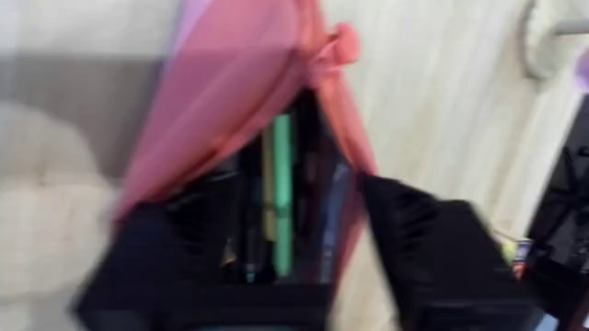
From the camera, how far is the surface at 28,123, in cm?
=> Its depth is about 17.7 centimetres.
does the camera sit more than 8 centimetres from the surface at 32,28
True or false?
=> true
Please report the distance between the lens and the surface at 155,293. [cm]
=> Somewhere near 10.3 centimetres.
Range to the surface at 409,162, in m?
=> Maybe 0.311 metres.
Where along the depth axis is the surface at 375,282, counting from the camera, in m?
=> Close to 0.336 metres.
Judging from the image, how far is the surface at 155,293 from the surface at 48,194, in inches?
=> My estimate is 5.2 inches.
